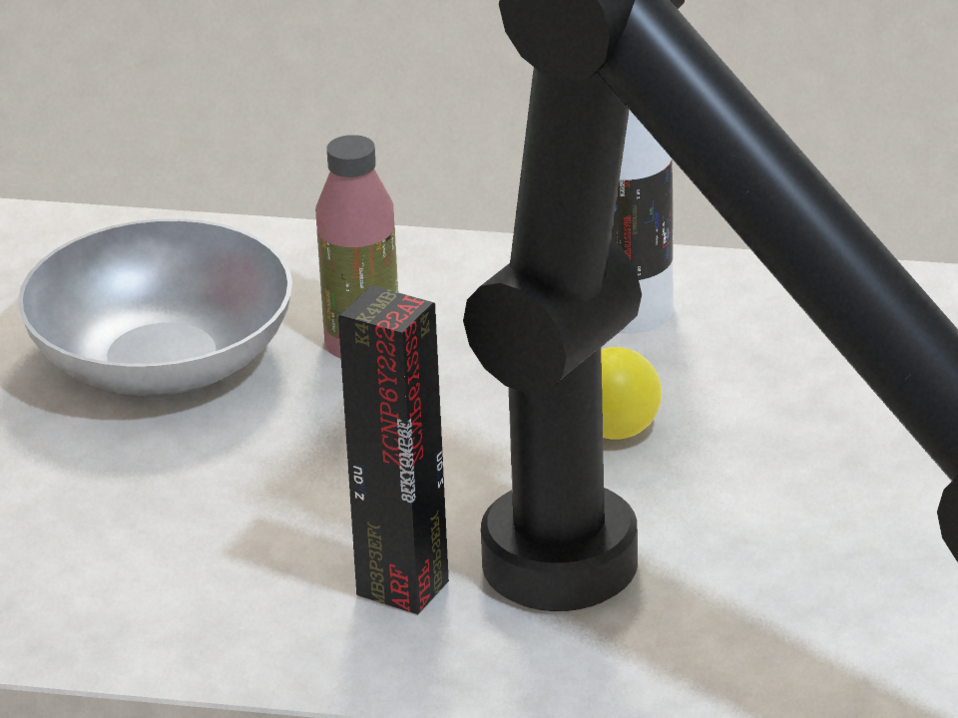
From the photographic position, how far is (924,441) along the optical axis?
6.252 feet

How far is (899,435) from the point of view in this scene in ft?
7.562

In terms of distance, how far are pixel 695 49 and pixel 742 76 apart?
197.6cm

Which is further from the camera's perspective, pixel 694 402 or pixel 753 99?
pixel 694 402

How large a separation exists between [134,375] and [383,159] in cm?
149.8

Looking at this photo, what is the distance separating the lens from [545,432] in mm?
2119

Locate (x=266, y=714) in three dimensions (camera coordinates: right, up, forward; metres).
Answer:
(-0.119, -0.199, 2.104)

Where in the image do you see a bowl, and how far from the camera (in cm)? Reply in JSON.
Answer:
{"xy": [156, 304], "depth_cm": 244.4}

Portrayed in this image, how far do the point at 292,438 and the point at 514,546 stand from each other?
0.219 metres

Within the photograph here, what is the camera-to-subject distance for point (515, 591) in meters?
2.167

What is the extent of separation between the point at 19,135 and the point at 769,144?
203.1cm

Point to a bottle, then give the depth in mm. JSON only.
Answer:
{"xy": [352, 231], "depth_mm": 2340}

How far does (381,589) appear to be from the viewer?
217.5 cm

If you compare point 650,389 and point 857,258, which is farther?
point 650,389

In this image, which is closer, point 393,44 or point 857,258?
point 857,258

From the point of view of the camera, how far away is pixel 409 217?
3693 mm

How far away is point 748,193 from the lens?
1920mm

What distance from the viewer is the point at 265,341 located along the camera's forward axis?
2.348m

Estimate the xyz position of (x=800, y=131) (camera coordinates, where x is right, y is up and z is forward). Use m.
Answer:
(0.326, 0.231, 3.807)
